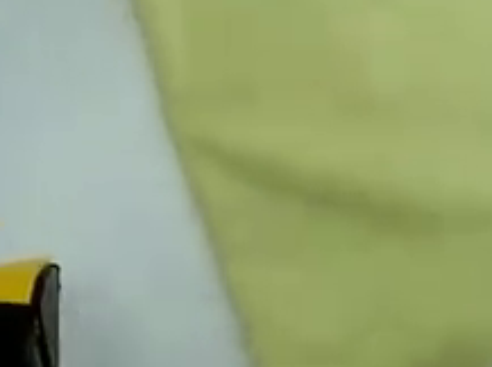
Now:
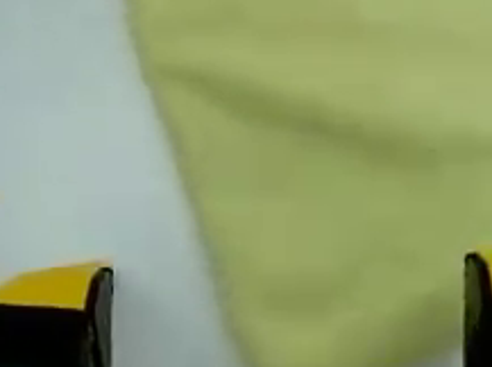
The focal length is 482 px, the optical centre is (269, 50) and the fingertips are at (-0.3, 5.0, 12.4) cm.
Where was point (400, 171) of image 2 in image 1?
[404, 237]
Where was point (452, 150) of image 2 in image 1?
[453, 215]
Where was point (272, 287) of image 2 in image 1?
[289, 343]
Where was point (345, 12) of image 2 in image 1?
[356, 83]
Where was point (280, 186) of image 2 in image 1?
[296, 252]
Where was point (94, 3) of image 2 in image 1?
[119, 70]
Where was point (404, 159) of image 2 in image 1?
[408, 225]
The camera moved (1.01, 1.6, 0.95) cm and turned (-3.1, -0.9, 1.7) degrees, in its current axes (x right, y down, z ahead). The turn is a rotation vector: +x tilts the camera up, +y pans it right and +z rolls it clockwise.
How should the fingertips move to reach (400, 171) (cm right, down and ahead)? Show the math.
Match in image 1: (404, 237)
Lens distortion: too large to triangulate
Depth ~ 14.4 cm
Right of the camera ~ 4.1 cm
Down from the camera ~ 3.8 cm
Offset = (right, down, depth) - fingertips = (4.1, 3.8, 14.4) - (-0.3, 5.0, 12.4) = (4.4, -1.2, 2.0) cm
Between the fingers? no
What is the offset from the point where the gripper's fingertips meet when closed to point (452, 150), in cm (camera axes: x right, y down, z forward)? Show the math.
Match in image 1: (453, 215)
Lens distortion: too large to triangulate
Depth ~ 14.9 cm
Right of the camera ~ 6.0 cm
Down from the camera ~ 3.3 cm
Offset = (right, down, depth) - fingertips = (6.0, 3.3, 14.9) - (-0.3, 5.0, 12.4) = (6.3, -1.7, 2.5) cm
Between the fingers? no
